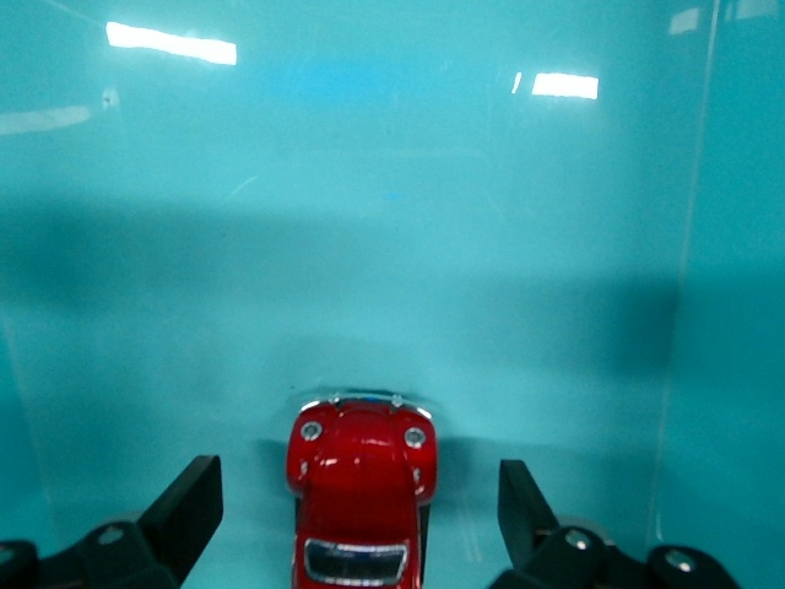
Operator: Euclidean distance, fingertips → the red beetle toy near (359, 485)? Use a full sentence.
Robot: The red beetle toy near (359, 485) sits 2.5 cm from the gripper's fingertips.
